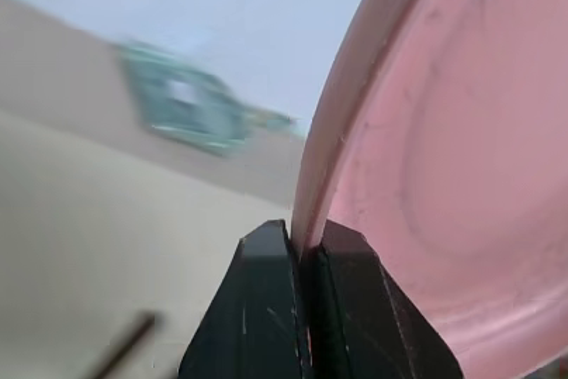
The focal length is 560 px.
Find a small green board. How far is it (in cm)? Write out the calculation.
Position in the image: (189, 104)
Edge pixels: (122, 72), (248, 135)
Apparent span = sqrt((248 - 122)**2 + (135 - 72)**2) = 141 px
Real span ~ 14.5 cm
Distance = focal length * real span / apparent span = 560 * 14.5 / 141 = 57.6 cm
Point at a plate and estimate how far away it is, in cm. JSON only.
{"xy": [525, 130], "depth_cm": 13.5}
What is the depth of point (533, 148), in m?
0.144
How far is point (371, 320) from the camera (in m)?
0.068
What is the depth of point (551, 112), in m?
0.137
